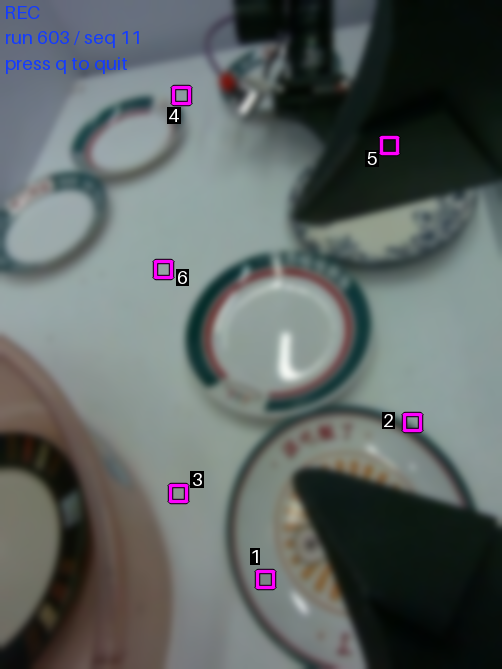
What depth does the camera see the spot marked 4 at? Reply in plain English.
The depth is 72.6 centimetres.
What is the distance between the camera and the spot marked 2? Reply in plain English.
The spot marked 2 sits about 37.3 centimetres away.
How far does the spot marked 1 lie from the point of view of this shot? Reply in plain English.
It's 33.1 centimetres away.
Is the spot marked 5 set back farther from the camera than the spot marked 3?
No
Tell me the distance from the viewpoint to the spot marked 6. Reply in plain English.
I'd estimate 52.6 centimetres.
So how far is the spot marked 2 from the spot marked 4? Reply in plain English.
approx 67.7 centimetres
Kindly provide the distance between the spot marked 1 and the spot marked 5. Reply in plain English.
Somewhere around 34.5 centimetres.
